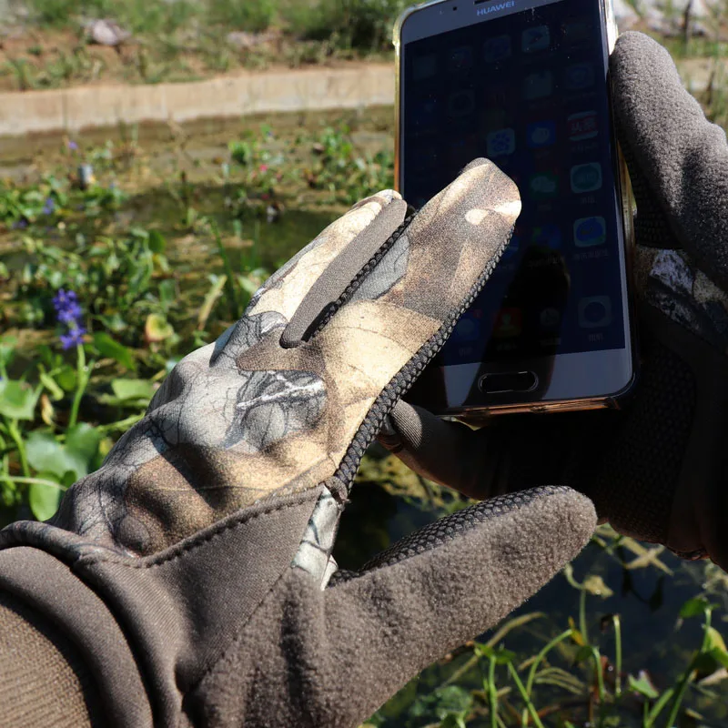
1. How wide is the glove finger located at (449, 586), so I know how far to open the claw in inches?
Approx. 1.2 inches.
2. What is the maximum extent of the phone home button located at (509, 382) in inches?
Approx. 0.8 inches.
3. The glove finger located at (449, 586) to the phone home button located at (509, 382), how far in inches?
Approx. 3.6 inches.
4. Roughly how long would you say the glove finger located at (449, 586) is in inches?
Approx. 3.1 inches.
